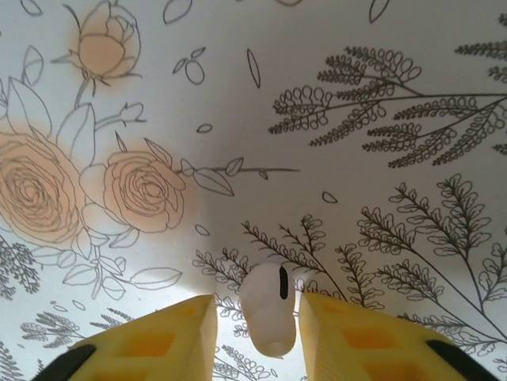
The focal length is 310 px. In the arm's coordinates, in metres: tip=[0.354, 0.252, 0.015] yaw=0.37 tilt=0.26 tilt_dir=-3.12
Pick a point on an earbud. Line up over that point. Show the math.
Earbud: at (266, 291)
Going straight down, the gripper lands at: (259, 308)
Offset right in the image ≈ 0.004 m
Offset up in the image ≈ 0.009 m
Image right, in the arm's axes = (cos(yaw), sin(yaw)) = (cos(0.37), sin(0.37)) = (0.932, 0.362)
Image up, in the arm's axes = (-sin(yaw), cos(yaw)) = (-0.362, 0.932)
Move = offset right × image right + offset up × image up = 0.004 × (0.932, 0.362) + 0.009 × (-0.362, 0.932) = (0.000, 0.010) m
Goal = tip + move = (0.354, 0.252) + (0.000, 0.010) = (0.354, 0.262) m
Distance to move = √(0.000² + 0.010²) = 0.010 m
Lined up to begin with (within 0.02 m)? 0.010 < 0.02, so yes
